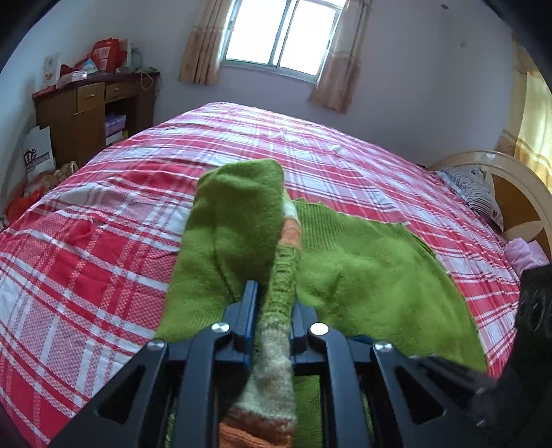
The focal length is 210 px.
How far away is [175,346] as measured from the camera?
0.072m

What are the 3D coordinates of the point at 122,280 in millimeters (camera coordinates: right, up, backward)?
(-115, -35, -135)

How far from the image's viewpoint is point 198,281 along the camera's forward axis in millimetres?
140

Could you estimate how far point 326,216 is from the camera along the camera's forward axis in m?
0.264

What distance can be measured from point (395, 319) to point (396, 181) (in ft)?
1.917

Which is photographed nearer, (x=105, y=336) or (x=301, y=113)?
(x=105, y=336)

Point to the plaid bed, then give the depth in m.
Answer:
[103,248], 0.149 m

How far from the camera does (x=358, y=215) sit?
0.319m

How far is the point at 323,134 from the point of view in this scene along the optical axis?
0.842 m

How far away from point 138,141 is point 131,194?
0.244 metres

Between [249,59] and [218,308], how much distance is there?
218.4 cm

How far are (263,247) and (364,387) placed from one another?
104 millimetres

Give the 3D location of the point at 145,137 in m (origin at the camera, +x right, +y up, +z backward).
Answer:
(-0.282, 0.224, -0.390)

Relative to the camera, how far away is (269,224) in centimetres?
14.8

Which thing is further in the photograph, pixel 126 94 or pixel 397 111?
pixel 397 111

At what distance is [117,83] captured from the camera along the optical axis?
948 millimetres

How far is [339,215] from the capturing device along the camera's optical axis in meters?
0.273

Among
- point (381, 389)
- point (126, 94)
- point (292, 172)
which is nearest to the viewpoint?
point (381, 389)
